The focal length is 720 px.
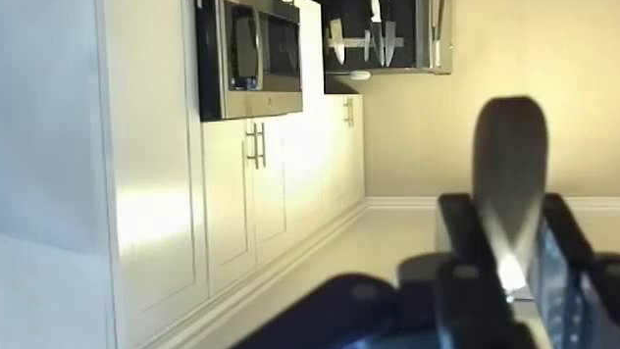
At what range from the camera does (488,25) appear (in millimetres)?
3997

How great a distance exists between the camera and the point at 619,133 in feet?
12.62

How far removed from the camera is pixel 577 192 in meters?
3.92

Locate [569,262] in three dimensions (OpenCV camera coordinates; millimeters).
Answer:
(49, 17, 133)

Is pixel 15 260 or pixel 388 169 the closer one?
pixel 15 260

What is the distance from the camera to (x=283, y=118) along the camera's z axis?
2821 millimetres

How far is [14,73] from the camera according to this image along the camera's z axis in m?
1.72

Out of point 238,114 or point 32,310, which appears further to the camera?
point 238,114

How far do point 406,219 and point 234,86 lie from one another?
1898 millimetres

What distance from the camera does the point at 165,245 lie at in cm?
188.6

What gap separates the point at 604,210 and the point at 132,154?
293.0cm

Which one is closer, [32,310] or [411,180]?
[32,310]

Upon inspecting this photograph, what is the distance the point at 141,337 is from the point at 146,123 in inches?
20.52

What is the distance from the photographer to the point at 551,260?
0.463ft

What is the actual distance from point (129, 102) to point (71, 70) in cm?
14.5

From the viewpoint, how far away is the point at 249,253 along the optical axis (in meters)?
2.45

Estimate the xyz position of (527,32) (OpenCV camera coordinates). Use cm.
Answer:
(122.1, -79.7, 395.0)
